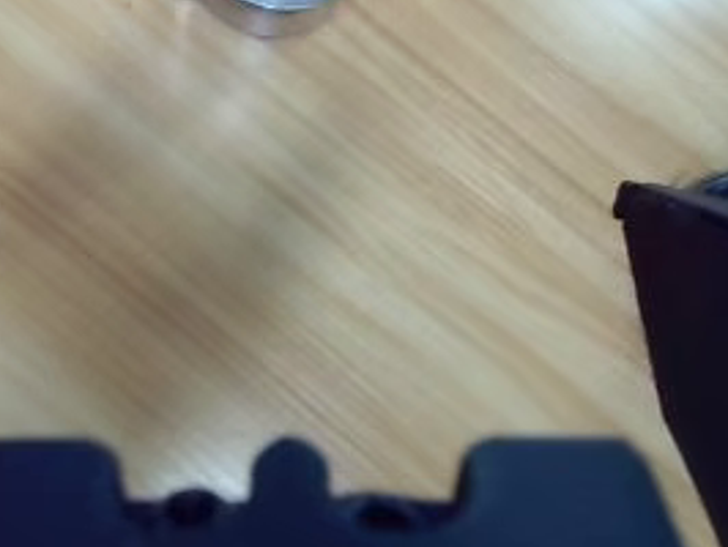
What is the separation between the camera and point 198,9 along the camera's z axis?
31.2 centimetres

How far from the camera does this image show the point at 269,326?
0.302 meters

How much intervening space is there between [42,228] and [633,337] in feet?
0.772

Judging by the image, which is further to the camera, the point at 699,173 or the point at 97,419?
the point at 699,173

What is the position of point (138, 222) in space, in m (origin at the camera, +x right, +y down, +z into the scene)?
(-0.083, -0.019, 0.294)

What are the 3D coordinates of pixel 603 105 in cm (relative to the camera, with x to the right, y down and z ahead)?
(10.1, -7.2, 35.4)

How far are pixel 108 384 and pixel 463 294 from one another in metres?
0.140

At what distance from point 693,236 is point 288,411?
0.214 meters

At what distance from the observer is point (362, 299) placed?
314 mm

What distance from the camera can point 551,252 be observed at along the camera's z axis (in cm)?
33.8

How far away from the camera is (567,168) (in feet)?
1.133

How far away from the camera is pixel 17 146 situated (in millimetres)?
286

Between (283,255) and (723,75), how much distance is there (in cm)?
21.5

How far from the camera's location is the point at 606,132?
353 millimetres

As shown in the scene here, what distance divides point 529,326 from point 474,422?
0.146ft

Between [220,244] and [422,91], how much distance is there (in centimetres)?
10.5

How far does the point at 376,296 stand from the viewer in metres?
0.315

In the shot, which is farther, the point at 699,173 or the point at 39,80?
the point at 699,173

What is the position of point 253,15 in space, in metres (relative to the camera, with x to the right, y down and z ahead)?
(-0.042, -0.098, 0.301)

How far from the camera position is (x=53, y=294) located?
0.282 m
